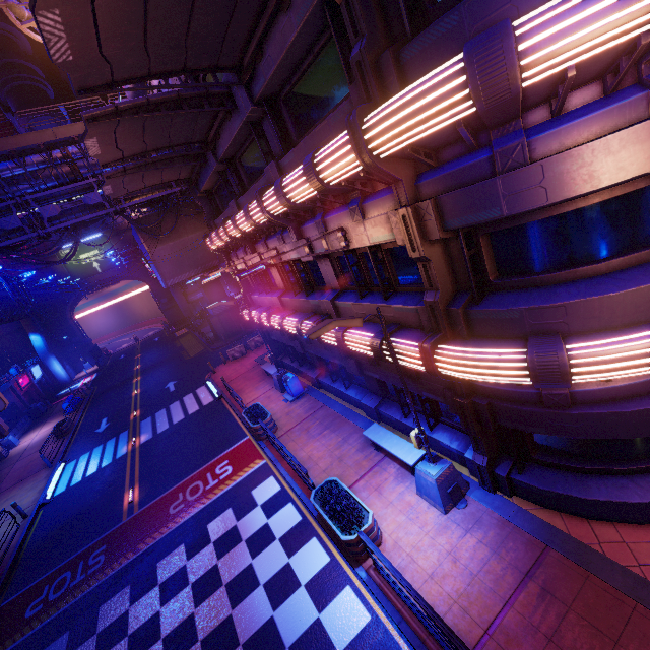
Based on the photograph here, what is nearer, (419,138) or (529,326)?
(419,138)

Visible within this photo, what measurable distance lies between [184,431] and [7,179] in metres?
20.1

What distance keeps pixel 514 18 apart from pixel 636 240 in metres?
3.97

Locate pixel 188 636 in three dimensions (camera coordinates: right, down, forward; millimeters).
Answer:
(-3566, 8126, 8484)

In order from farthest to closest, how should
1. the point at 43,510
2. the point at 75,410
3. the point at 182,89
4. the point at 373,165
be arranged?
the point at 75,410
the point at 43,510
the point at 182,89
the point at 373,165

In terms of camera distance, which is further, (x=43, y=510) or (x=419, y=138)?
(x=43, y=510)

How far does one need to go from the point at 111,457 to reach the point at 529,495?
22083 mm

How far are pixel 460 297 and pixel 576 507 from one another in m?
5.45

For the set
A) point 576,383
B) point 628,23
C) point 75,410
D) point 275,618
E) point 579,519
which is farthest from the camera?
point 75,410

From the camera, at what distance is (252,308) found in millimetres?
19109

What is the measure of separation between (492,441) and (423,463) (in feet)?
6.31

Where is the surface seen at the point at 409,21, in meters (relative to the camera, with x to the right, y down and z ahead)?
(1.34, -4.78, 5.12)

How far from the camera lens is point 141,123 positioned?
392 inches

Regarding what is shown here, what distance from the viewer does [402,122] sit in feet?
16.6

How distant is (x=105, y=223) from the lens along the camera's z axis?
180 ft

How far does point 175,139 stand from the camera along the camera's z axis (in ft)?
39.8

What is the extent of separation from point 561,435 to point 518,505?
8.69 feet

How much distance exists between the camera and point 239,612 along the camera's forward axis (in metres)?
8.53

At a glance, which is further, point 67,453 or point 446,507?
point 67,453

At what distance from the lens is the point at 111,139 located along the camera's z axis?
33.1ft

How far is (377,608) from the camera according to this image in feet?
24.4

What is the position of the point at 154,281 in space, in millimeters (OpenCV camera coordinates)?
(-29836, -7570, 57000)

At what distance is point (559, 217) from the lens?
5.63 meters
